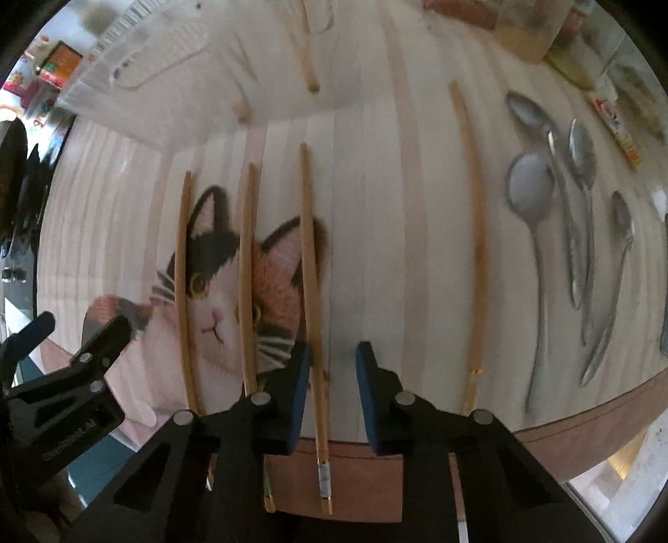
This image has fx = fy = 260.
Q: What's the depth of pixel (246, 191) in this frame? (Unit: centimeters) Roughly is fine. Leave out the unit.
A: 14
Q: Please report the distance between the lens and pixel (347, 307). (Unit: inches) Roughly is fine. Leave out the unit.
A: 5
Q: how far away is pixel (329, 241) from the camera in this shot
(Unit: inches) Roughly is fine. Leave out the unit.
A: 5
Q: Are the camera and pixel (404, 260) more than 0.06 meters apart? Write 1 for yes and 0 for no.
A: 1
